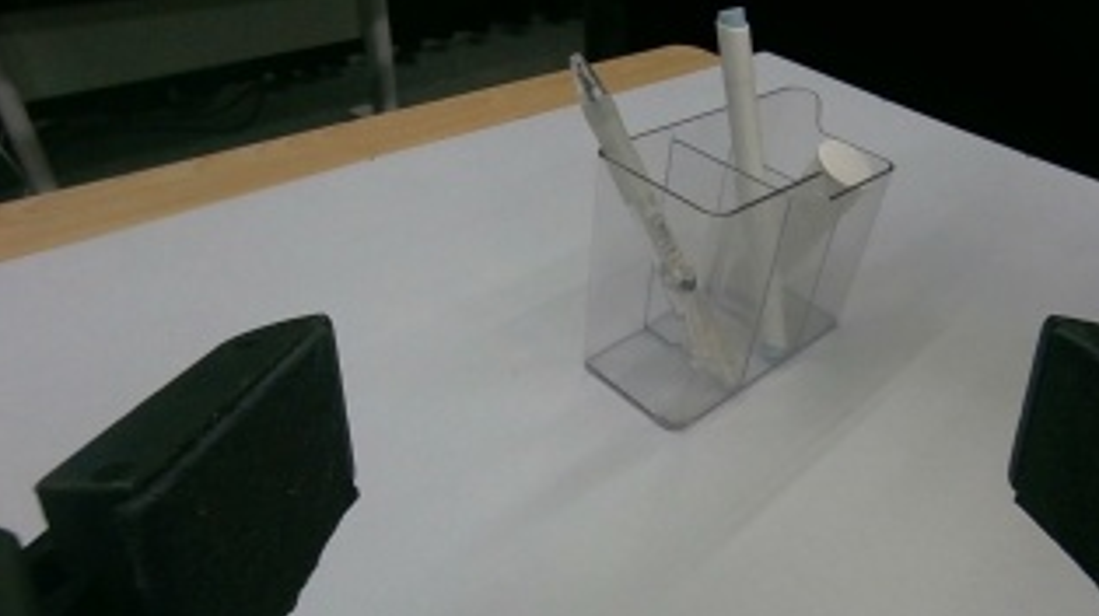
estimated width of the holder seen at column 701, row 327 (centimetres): 14.6
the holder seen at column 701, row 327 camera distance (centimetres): 28.6
